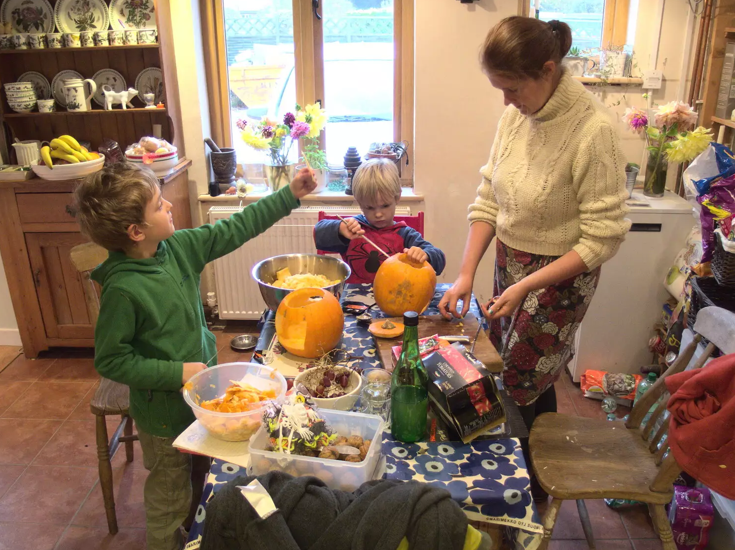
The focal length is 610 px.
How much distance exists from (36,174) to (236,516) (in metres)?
2.55

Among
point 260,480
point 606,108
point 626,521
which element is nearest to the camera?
point 260,480

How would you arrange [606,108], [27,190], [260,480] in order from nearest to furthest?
1. [260,480]
2. [606,108]
3. [27,190]

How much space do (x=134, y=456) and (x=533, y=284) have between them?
5.80 feet

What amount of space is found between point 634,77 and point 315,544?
2.79m

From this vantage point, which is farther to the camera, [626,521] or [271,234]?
[271,234]

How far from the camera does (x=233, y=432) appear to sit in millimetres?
1144

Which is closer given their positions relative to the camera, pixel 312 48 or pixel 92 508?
pixel 92 508

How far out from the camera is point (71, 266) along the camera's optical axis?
3059mm

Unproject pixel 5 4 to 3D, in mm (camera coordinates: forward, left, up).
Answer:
(2996, 1764, 1318)

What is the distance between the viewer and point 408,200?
319cm

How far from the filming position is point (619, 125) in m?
3.05

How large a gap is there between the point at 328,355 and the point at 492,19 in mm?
2116

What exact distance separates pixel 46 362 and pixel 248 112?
170cm

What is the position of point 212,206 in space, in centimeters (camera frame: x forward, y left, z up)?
(328, 83, 37)

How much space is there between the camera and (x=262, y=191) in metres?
3.34

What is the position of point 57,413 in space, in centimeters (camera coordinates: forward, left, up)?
(274, 138, -62)

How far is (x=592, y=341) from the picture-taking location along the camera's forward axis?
2773 mm

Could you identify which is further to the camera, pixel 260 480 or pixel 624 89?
pixel 624 89

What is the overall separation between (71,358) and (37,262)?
0.54 meters

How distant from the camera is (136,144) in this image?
118 inches

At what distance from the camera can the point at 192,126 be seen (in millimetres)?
3244

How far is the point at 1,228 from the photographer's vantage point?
2970 mm
